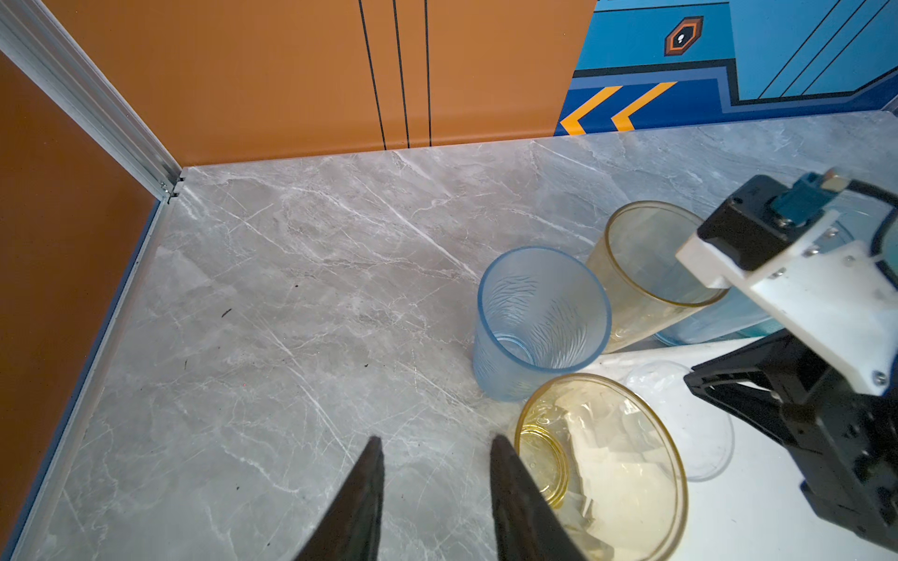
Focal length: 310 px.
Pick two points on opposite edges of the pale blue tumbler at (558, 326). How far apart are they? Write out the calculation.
True span ≈ 8.1 cm
Edges: (477, 320), (609, 330)
Apparent span = sqrt((609 - 477)^2 + (330 - 320)^2) = 132 px
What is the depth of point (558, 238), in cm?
39.5
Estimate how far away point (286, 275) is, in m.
0.374
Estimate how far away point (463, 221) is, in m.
0.410
